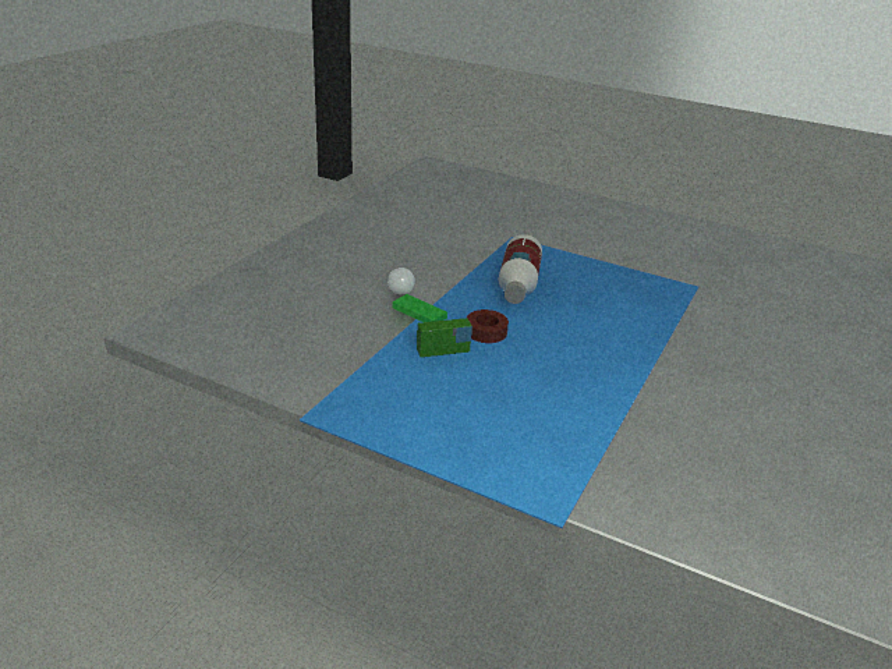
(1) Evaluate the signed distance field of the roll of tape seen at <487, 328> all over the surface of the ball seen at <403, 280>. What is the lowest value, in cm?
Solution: 11 centimetres
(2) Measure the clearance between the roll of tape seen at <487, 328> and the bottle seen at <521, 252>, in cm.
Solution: 4 centimetres
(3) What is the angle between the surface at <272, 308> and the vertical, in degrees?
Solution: 90 degrees
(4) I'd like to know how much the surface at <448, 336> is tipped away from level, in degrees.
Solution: 89 degrees
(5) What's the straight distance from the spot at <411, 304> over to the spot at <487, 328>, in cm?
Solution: 13 centimetres
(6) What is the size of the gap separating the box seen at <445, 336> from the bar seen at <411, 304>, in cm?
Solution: 5 centimetres
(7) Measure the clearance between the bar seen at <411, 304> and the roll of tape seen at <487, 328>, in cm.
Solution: 3 centimetres
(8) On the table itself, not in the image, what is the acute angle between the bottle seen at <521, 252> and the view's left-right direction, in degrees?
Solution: 80 degrees
